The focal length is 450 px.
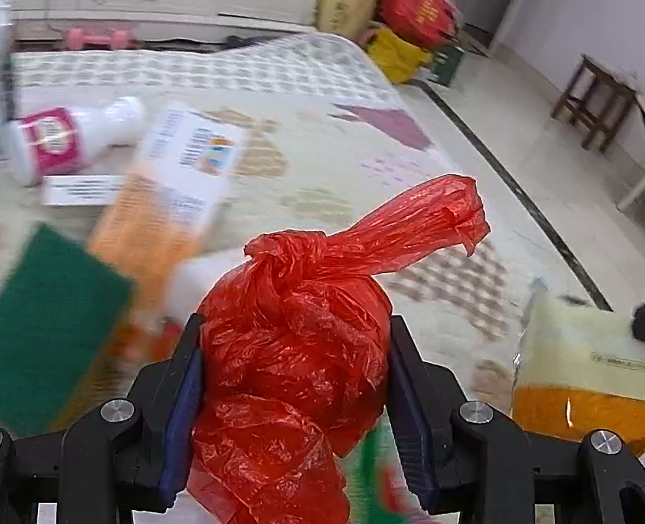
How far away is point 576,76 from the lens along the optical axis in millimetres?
2234

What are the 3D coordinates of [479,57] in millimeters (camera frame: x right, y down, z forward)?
(1142, -1431, 2851)

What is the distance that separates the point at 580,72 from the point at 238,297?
2850 millimetres

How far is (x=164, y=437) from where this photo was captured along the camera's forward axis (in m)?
0.073

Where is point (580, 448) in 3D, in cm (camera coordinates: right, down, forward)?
(4.9, 3.6, 7.1)

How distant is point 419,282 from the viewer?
12.99 inches

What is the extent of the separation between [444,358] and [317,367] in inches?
8.53

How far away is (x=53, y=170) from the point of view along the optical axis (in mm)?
267

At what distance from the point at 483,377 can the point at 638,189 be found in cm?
207.8

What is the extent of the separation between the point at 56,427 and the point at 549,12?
3.485 metres

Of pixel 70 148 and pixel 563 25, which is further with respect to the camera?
pixel 563 25

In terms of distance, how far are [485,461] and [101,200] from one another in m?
0.242

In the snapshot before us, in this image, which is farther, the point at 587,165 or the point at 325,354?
the point at 587,165

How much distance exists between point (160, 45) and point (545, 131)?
6.562 feet

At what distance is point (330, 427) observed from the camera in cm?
9.8

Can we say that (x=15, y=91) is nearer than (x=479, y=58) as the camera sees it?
Yes

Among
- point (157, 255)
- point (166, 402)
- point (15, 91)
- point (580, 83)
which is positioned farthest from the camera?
point (580, 83)

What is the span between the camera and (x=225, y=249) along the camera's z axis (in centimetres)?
29.0

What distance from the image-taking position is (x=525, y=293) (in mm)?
362

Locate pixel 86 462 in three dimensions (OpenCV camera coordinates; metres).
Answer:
(-0.038, 0.034, 0.062)

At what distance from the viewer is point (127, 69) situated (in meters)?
0.412

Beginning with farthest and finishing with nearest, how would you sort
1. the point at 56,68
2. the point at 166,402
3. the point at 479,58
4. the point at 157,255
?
the point at 479,58 → the point at 56,68 → the point at 157,255 → the point at 166,402

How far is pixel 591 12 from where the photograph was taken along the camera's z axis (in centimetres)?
225.3
